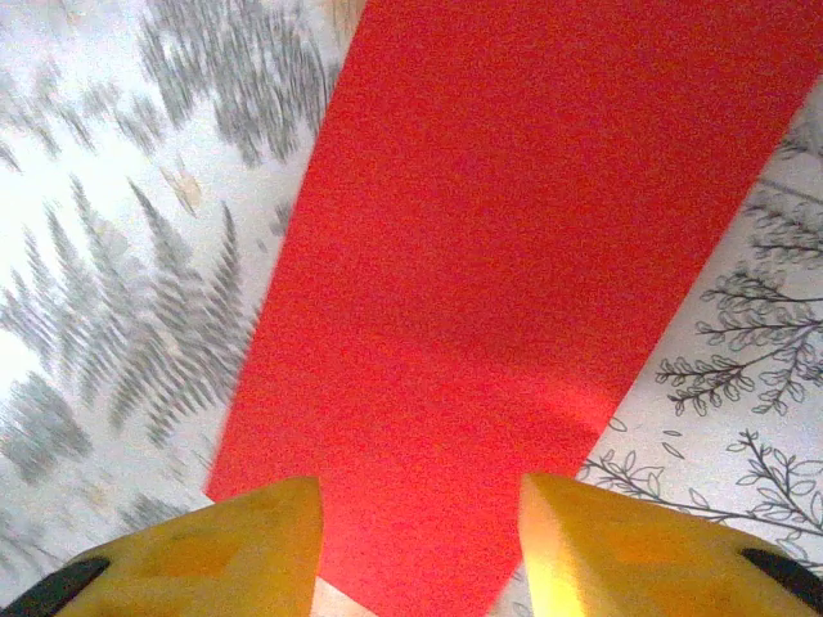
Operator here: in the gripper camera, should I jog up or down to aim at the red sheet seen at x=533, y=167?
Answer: up
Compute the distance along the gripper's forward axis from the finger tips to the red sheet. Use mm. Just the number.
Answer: 56
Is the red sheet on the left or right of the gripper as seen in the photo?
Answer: right
